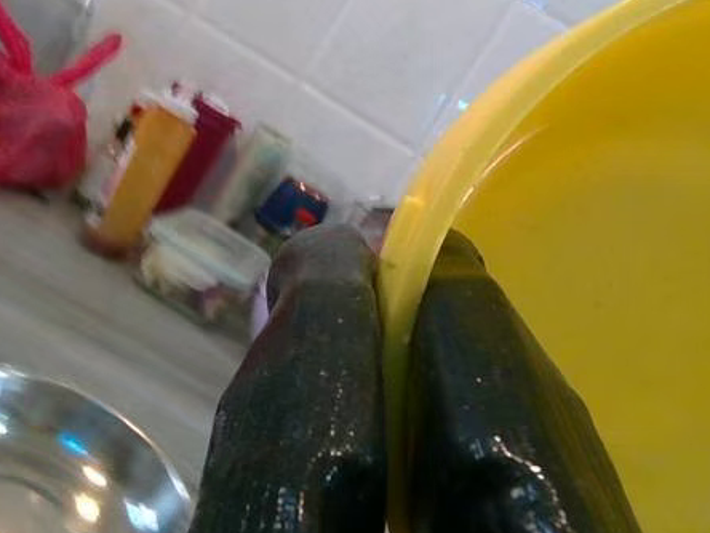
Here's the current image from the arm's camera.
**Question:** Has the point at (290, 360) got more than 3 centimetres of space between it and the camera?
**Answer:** yes

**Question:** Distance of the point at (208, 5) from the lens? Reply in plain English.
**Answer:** Around 84.5 centimetres.

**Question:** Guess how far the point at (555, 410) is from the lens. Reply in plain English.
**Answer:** The point at (555, 410) sits about 6.4 centimetres away.

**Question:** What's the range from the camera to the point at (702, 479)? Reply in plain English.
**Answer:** Estimated at 14.4 centimetres.

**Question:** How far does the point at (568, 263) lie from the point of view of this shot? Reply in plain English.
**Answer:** It's roughly 12.5 centimetres from the lens.

